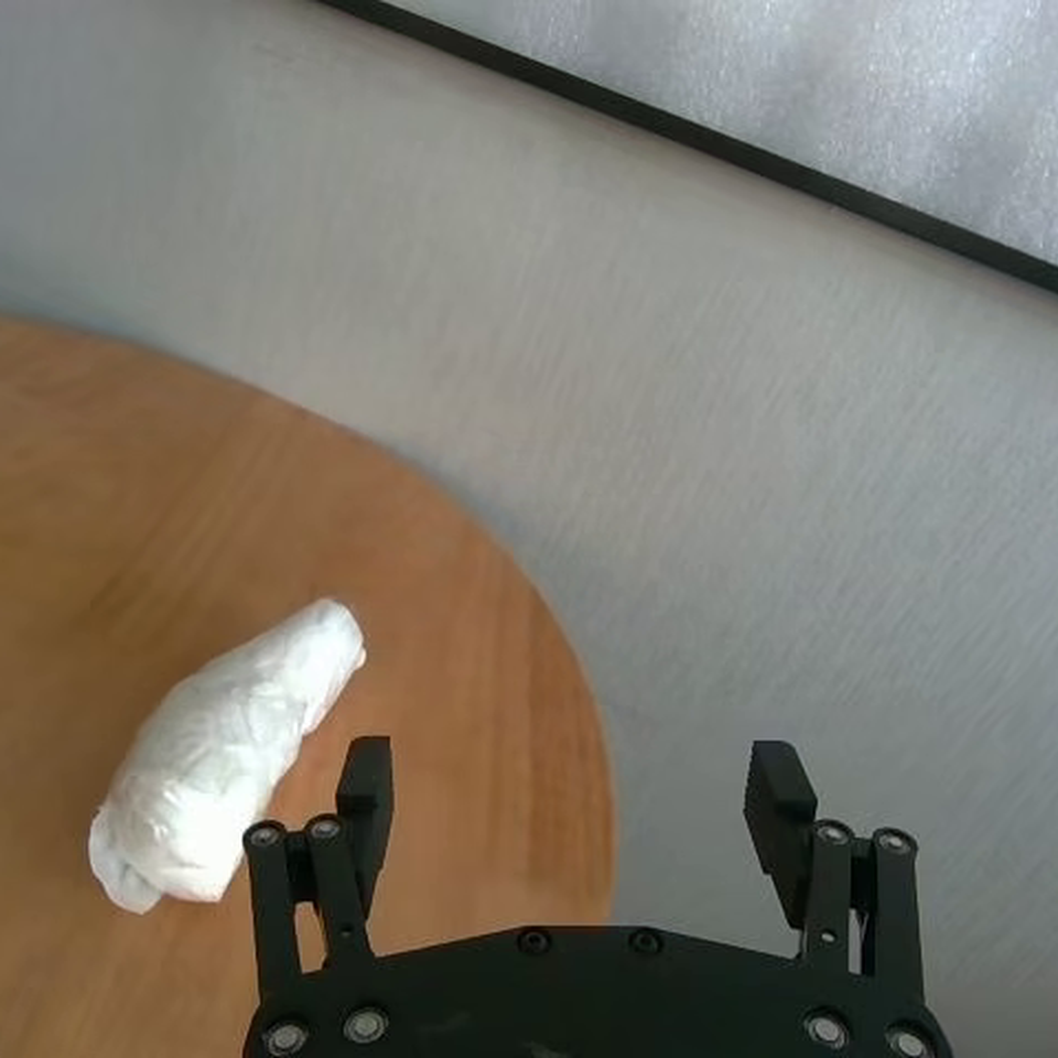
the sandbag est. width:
5 cm.
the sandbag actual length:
12 cm.
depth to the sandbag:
27 cm.
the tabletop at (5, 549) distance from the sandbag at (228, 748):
18 cm.
